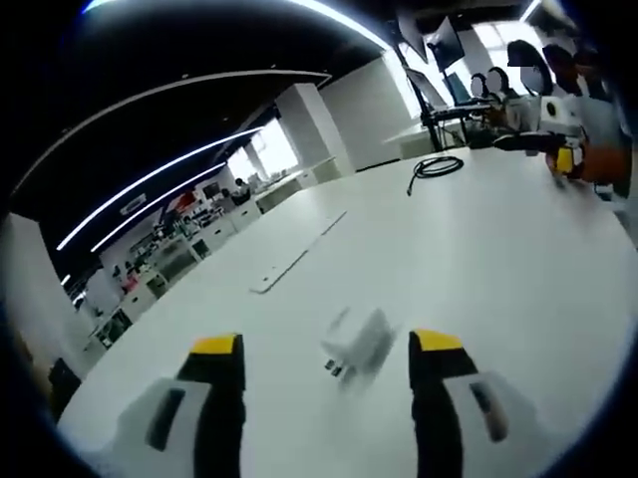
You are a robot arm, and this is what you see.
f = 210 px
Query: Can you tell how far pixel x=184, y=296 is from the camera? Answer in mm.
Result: Approx. 511mm
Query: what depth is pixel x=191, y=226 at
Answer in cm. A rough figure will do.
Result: Approx. 483cm
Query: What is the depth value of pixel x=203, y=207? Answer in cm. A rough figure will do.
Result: Approx. 500cm
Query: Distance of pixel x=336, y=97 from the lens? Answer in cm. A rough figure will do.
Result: Approx. 433cm
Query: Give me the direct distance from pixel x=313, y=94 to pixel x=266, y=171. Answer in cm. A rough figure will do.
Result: Approx. 271cm
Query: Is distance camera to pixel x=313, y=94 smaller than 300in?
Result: Yes
